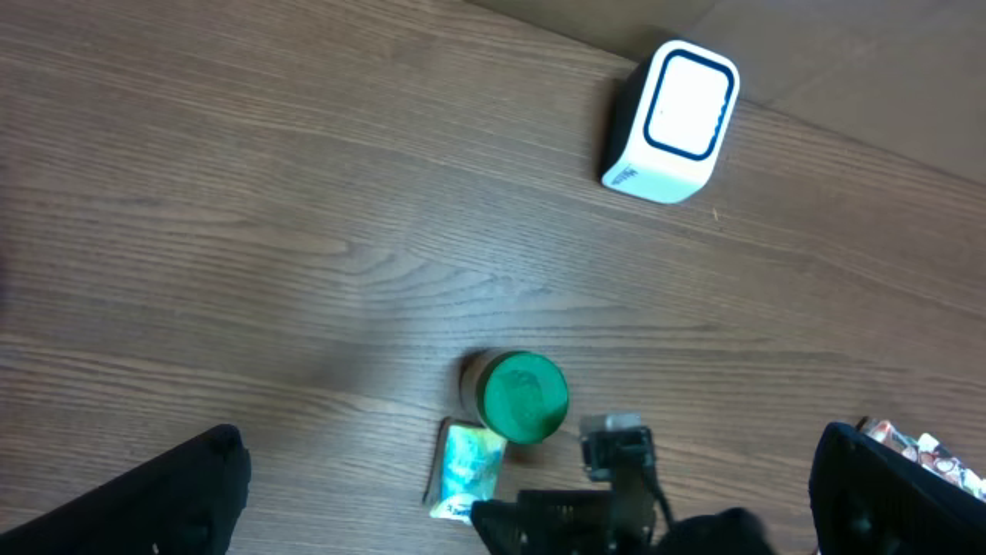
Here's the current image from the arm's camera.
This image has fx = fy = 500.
To grasp the ribbed green lid at 521,393, the gripper must open about 68 millimeters.
